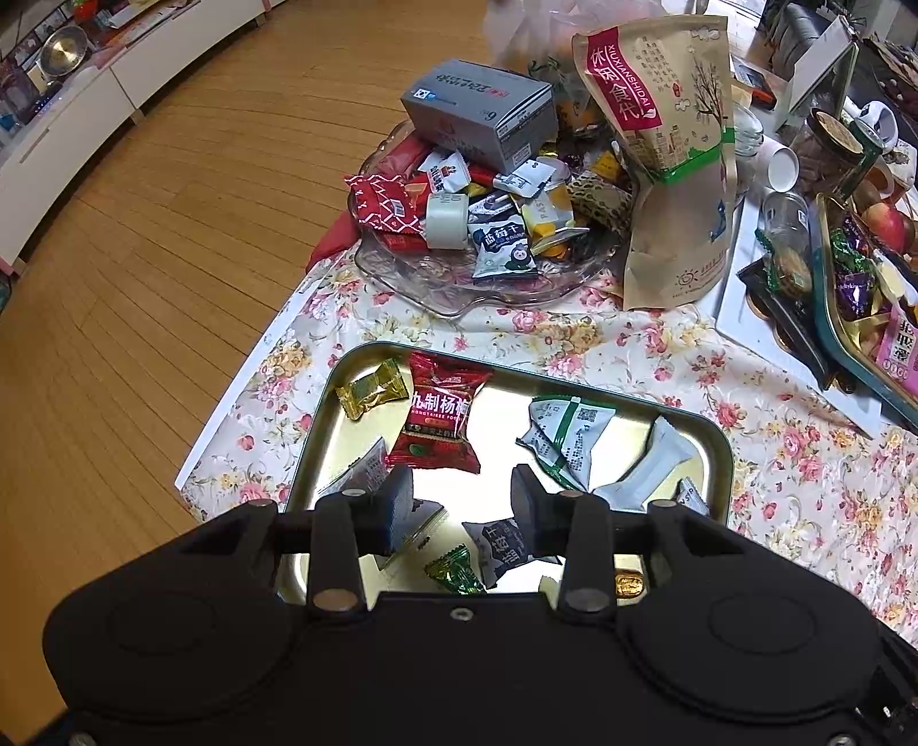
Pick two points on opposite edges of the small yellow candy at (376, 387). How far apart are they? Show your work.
Real size: about 5.4 cm
Endpoints: (340, 404), (403, 376)
Size in pixels = sqrt((403 - 340)^2 + (404 - 376)^2) = 69 px
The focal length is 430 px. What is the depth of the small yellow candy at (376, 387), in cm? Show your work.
Depth = focal length * real size / size in pixels = 430 * 5.4 / 69 = 33.7 cm
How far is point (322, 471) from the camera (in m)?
0.313
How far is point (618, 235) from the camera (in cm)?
34.3
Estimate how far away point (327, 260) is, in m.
0.394
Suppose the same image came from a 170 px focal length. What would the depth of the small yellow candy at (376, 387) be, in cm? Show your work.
Depth = focal length * real size / size in pixels = 170 * 5.4 / 69 = 13.3 cm
